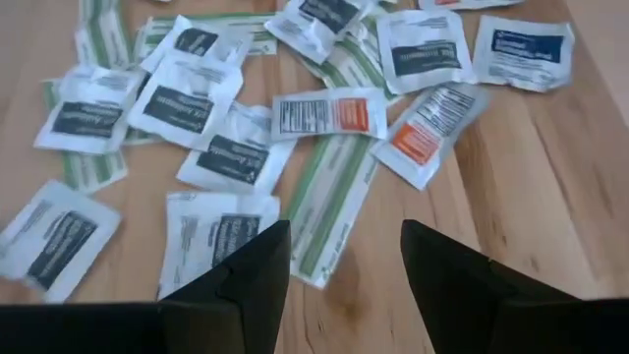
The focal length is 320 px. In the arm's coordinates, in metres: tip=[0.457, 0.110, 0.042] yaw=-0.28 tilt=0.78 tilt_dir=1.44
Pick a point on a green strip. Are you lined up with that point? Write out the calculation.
Green strip: at (335, 203)
Where the gripper would land if lowered vertically: (355, 252)
Gap right in the picture: about -0.009 m
Gap up in the picture: about 0.023 m
Picture right, in the arm's axes = (cos(yaw), sin(yaw)) = (cos(-0.28), sin(-0.28)) = (0.961, -0.276)
Picture up, in the arm's axes = (-sin(yaw), cos(yaw)) = (0.276, 0.961)
Move = gap right * picture right + gap up * picture up = -0.009 * (0.961, -0.276) + 0.023 * (0.276, 0.961) = (-0.002, 0.025) m
Goal = tip + move = (0.457, 0.110) + (-0.002, 0.025) = (0.455, 0.135) m
Distance to move = sqrt((-0.002)^2 + 0.025^2) = 0.025 m
Lined up (within 0.02 m)? 0.025 >= 0.02, so no
